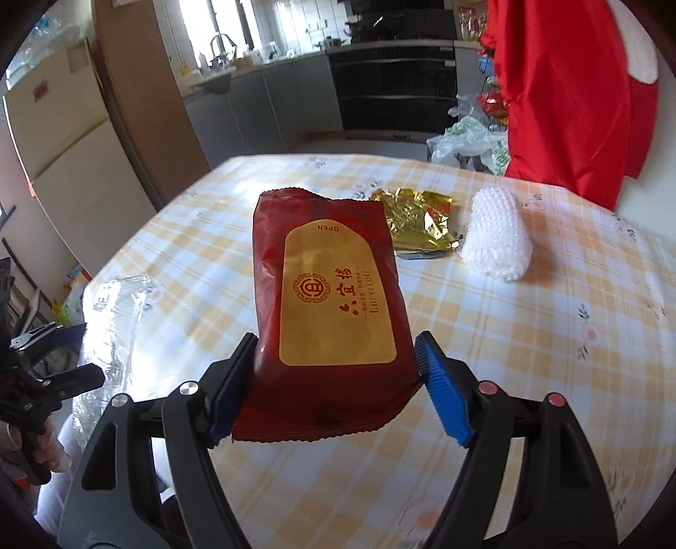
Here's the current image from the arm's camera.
- Someone ordered these by distance from the lens, farthest first: the red snack wrapper at pixel (325, 304), then the crumpled gold foil wrapper at pixel (418, 220). Is that wrong or correct?
- Wrong
- Trimming the image upward from its lower edge, which of the red snack wrapper at pixel (325, 304) or the crumpled gold foil wrapper at pixel (418, 220) is the last to be trimmed off?
- The crumpled gold foil wrapper
